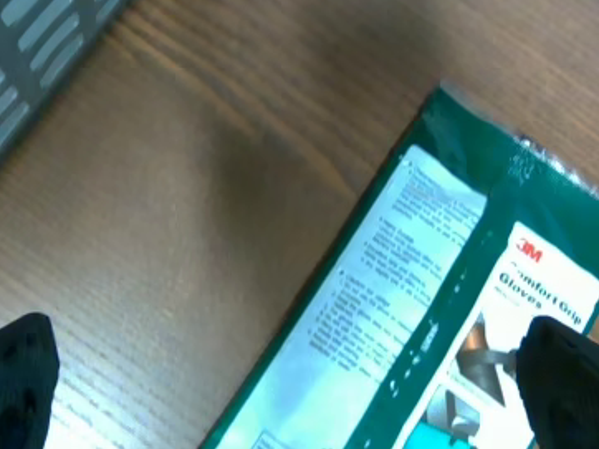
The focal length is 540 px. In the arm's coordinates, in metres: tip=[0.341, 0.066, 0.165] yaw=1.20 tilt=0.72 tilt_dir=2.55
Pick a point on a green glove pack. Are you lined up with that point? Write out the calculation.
Green glove pack: at (485, 244)
Spot straight below the gripper: (213, 310)
Error right in the image ≈ 0.138 m
Error up in the image ≈ 0.033 m
Image right, in the arm's axes = (cos(yaw), sin(yaw)) = (cos(1.20), sin(1.20)) = (0.362, 0.932)
Image up, in the arm's axes = (-sin(yaw), cos(yaw)) = (-0.932, 0.362)
Move = error right × image right + error up × image up = 0.138 × (0.362, 0.932) + 0.033 × (-0.932, 0.362) = (0.019, 0.141) m
New position = tip + move = (0.341, 0.066) + (0.019, 0.141) = (0.360, 0.207) m
Length of the move = √(0.019² + 0.141²) = 0.142 m
Lined up (within 0.02 m)? 0.142 ≥ 0.02, so no
